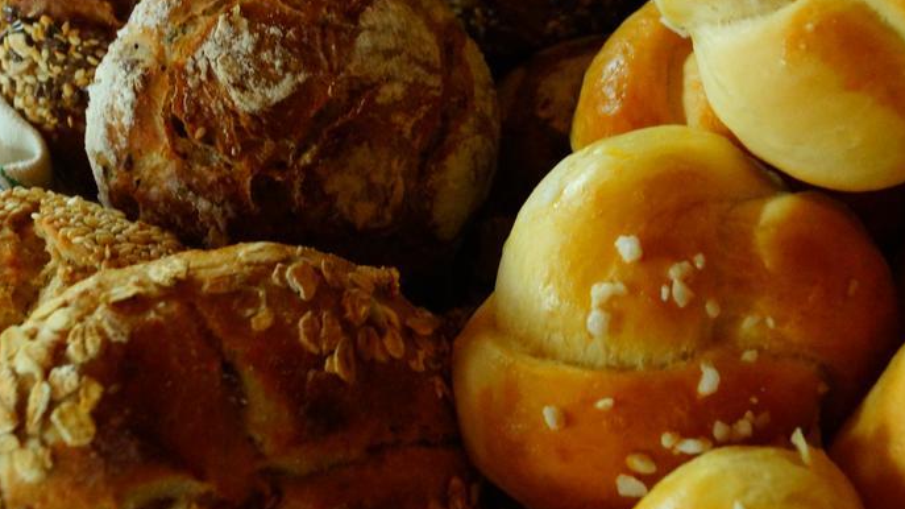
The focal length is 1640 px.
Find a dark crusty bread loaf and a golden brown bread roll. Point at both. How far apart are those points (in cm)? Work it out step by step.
Dark crusty bread loaf: at (220, 405), depth ≈ 32.9 cm
Golden brown bread roll: at (661, 321), depth ≈ 33.7 cm
Gap in the image plane ≈ 9.1 cm
Depth gap = 33.7 − 32.9 = 0.8 cm
Total distance = √(gap in the image plane² + depth gap²) = √(9.1² + 0.8²) = 9.1 cm
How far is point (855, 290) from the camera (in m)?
0.344
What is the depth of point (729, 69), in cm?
34.6
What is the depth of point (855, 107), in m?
0.334
